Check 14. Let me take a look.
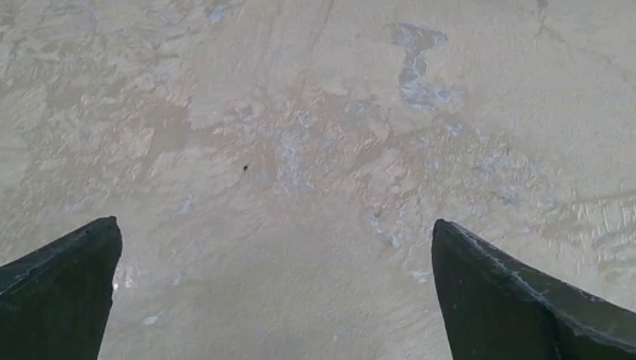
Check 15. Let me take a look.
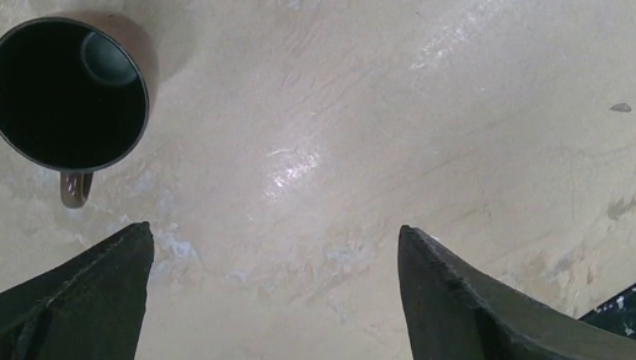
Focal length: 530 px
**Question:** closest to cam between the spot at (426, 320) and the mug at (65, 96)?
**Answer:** The spot at (426, 320) is closest.

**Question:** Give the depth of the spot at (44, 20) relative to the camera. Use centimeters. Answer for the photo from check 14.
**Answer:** It's roughly 28.8 cm from the lens.

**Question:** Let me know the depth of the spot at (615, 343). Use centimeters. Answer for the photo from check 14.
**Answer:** Looks like 7.2 cm.

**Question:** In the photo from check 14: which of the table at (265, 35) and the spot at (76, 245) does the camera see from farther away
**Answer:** I think the table at (265, 35).

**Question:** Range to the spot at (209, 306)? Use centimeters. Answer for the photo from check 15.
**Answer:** Roughly 37.7 cm.

